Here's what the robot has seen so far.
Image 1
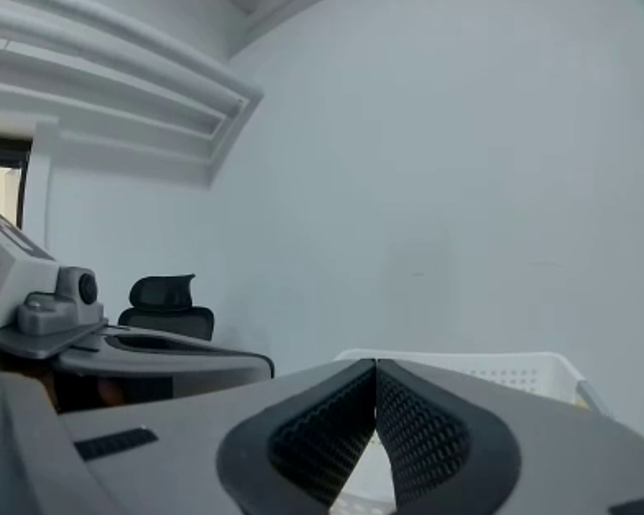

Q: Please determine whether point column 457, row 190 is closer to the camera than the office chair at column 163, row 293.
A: Yes
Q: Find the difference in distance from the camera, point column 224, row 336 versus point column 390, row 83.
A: Looks like 72.1 centimeters.
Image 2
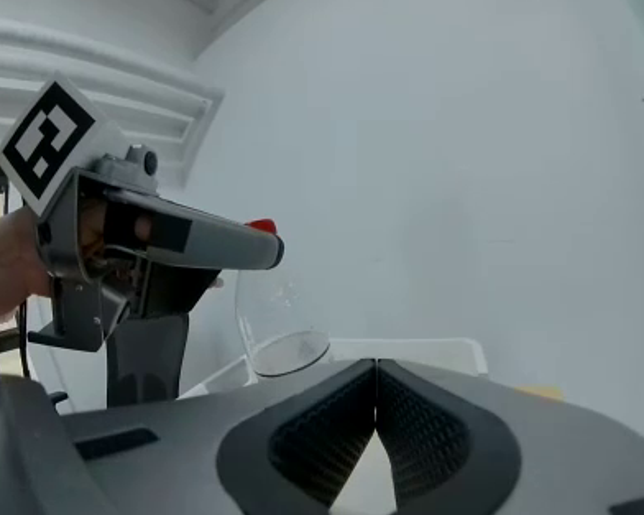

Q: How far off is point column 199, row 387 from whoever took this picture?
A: That's 32.4 centimeters.
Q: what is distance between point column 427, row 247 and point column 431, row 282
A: My estimate is 11.6 centimeters.
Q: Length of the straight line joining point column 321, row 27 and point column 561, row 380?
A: Looks like 167.6 centimeters.
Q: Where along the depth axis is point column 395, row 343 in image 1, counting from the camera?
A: Estimated at 90.0 centimeters.
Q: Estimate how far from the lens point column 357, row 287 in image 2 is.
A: That's 92.2 centimeters.
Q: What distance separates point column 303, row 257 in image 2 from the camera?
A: Close to 104.5 centimeters.
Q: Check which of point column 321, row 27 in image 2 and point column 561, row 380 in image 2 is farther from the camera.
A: It would be point column 321, row 27 in image 2.
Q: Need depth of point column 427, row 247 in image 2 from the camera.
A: That's 75.0 centimeters.
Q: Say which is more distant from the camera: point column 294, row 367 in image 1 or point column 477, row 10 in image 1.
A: Point column 294, row 367 in image 1 is more distant.
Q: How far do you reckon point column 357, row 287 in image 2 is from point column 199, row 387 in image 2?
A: It's about 67.3 centimeters.
